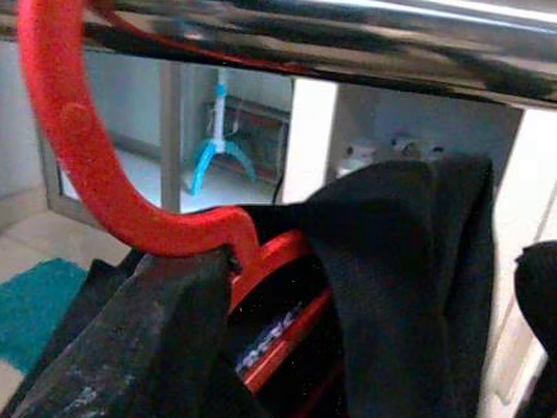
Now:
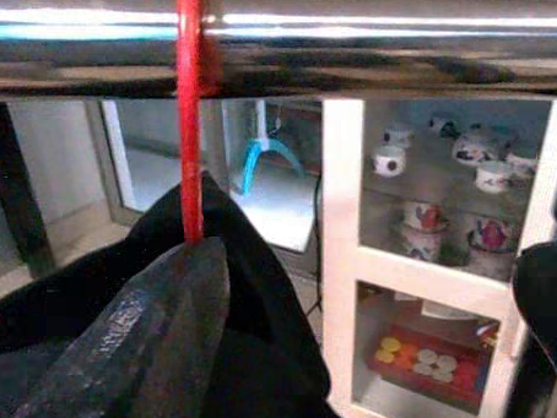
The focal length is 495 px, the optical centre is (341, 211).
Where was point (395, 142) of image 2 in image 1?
[358, 157]
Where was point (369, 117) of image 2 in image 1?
[336, 129]
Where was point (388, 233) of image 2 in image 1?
hidden
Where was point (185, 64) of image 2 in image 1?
moved
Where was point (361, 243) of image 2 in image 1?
hidden
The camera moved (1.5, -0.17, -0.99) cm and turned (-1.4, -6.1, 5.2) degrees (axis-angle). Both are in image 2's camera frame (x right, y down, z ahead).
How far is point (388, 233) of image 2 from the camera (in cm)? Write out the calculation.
In image 1: hidden, so can't triangulate
Depth ≈ 79.6 cm
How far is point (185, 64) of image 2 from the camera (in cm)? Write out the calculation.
In image 1: it moved, so can't triangulate
Depth ≈ 8.7 cm
